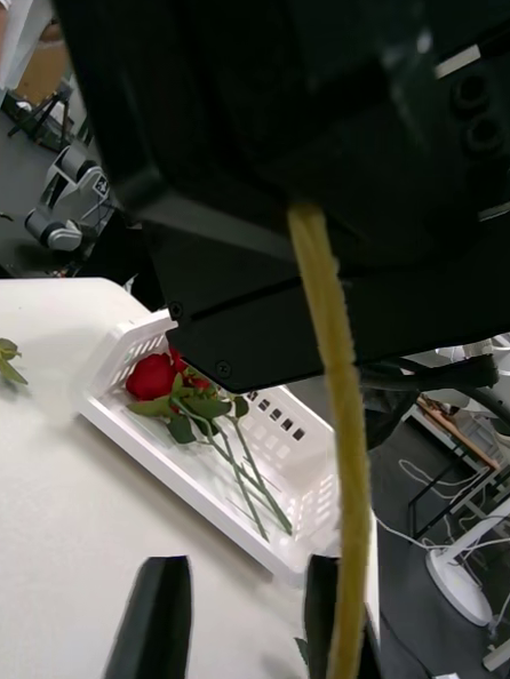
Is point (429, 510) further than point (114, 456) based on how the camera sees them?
Yes

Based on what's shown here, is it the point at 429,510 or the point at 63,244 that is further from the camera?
the point at 429,510

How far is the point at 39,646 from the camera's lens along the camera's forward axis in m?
0.312

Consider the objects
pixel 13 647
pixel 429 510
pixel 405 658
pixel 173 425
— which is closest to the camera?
pixel 13 647

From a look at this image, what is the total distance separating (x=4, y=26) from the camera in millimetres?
1756

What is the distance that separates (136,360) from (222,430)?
0.519 ft

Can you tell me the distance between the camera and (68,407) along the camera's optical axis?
1.769 ft

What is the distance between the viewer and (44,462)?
44.7 cm

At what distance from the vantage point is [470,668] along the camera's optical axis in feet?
6.706

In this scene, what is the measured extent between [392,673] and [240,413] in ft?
5.535

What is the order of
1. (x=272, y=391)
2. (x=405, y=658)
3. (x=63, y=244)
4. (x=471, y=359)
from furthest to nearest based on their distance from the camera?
(x=63, y=244) → (x=405, y=658) → (x=272, y=391) → (x=471, y=359)

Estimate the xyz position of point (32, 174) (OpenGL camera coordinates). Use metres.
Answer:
(-1.838, 1.369, -3.682)

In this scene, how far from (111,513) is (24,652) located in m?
0.153

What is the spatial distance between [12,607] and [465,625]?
2729 mm

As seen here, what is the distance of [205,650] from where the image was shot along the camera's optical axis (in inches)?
15.47

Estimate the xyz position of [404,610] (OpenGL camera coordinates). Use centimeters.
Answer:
(70.5, -128.7, -208.8)

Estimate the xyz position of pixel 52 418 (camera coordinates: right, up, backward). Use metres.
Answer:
(-0.231, -0.091, -0.506)

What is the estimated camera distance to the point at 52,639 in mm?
321

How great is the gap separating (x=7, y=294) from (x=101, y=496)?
14.23 inches

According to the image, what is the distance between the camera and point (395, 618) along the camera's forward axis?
1.994 meters

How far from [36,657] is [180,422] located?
32.5 cm

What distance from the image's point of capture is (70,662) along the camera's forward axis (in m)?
0.316

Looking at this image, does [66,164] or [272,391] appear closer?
[272,391]
